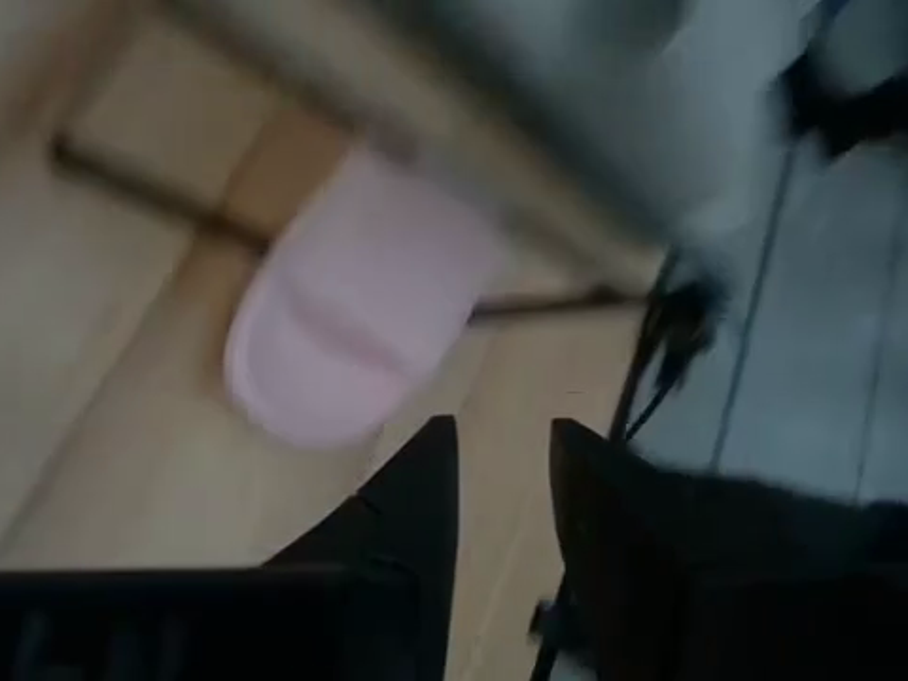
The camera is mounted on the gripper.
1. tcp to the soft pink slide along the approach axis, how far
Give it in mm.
About 192 millimeters
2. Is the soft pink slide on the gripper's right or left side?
Left
